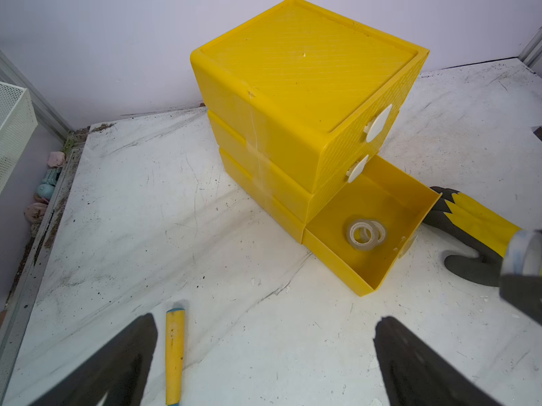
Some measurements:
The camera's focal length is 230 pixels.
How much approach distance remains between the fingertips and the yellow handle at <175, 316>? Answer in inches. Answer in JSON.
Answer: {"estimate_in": 6.0}
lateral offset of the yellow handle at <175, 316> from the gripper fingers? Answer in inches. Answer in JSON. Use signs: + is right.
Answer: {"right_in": -5.1}
